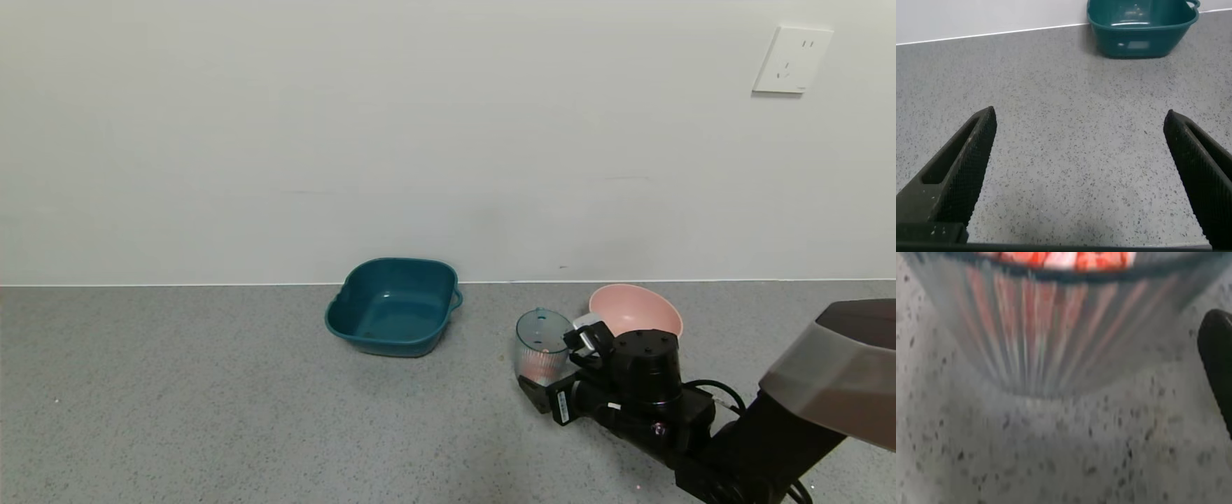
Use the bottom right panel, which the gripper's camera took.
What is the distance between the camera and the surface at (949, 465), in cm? 15.7 centimeters.
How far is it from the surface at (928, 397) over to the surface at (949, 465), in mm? 26 millimeters.
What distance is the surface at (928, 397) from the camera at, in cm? 16.3 centimeters.
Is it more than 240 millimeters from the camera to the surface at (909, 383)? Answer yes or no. No.
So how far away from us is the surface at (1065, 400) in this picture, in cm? 16.7 centimeters.
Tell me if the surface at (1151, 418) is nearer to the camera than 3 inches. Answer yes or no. No.
